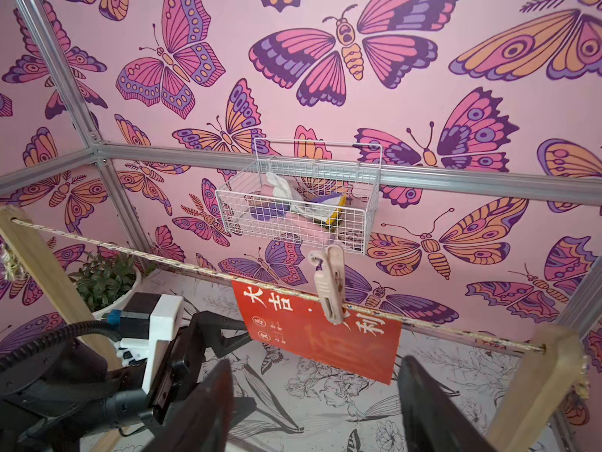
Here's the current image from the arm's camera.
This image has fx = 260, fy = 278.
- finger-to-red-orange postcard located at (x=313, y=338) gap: 13.8 cm.
